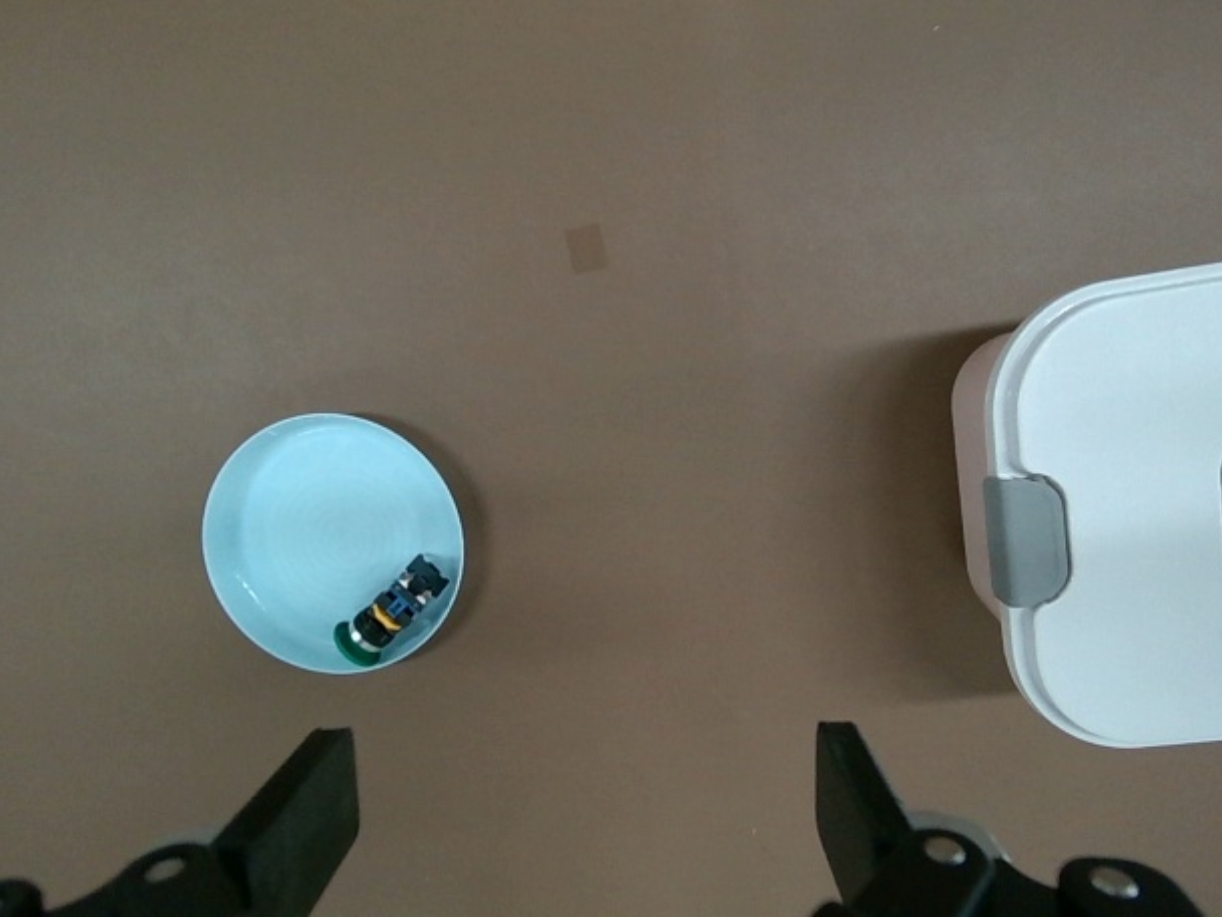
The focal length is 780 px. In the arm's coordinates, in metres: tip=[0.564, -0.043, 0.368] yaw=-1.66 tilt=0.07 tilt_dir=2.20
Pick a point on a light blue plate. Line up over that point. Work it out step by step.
Light blue plate: at (324, 504)
Spot straight below the gripper: (654, 461)
Gap right in the picture ≈ -0.235 m
Gap up in the picture ≈ -0.028 m
Picture right, in the arm's axes = (cos(yaw), sin(yaw)) = (cos(-1.66), sin(-1.66)) = (-0.089, -0.996)
Picture up, in the arm's axes = (-sin(yaw), cos(yaw)) = (0.996, -0.089)
Move = gap right × picture right + gap up × picture up = -0.235 × (-0.089, -0.996) + (-0.028) × (0.996, -0.089) = (-0.007, 0.237) m
New position = tip + move = (0.564, -0.043) + (-0.007, 0.237) = (0.557, 0.194) m
Distance to move = √((-0.007)² + 0.237²) = 0.237 m
Already lined up (within 0.02 m)? 0.237 ≥ 0.02, so no
